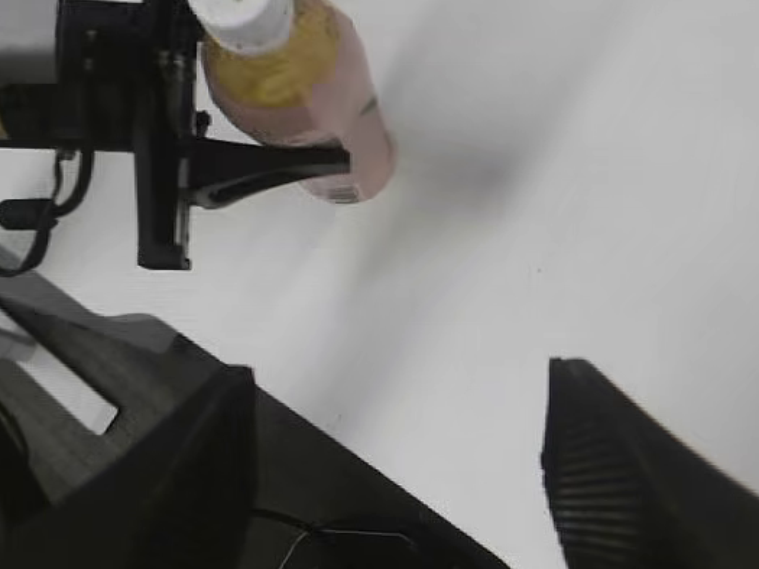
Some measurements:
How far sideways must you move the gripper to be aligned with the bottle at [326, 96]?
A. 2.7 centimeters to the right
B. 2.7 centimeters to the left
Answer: B.
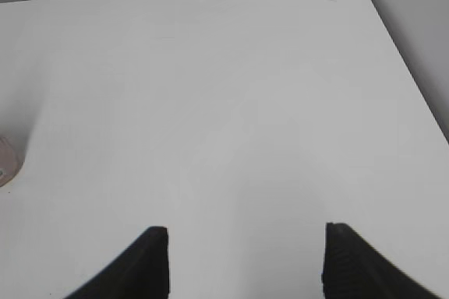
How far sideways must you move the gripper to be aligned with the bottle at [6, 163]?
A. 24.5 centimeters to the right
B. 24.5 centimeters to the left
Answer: B.
